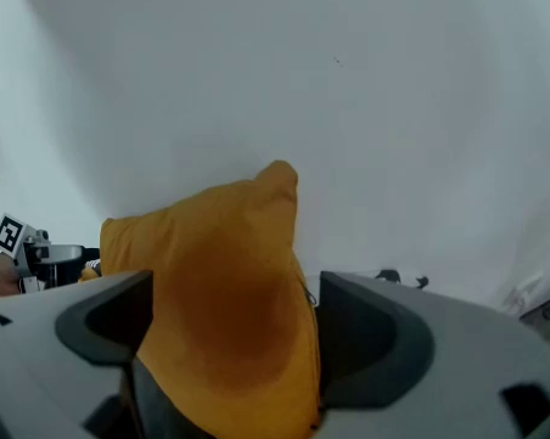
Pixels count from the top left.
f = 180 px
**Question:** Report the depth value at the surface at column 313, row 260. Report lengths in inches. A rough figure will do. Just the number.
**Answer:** 9

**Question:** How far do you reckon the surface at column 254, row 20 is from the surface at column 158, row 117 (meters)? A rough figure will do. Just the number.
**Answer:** 0.12

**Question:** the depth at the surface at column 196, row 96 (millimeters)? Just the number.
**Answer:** 116

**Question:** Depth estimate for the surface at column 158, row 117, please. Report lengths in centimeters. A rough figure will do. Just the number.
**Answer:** 13

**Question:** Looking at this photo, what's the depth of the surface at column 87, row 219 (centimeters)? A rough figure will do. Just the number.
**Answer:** 31

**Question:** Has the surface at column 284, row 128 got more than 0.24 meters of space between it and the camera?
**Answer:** no

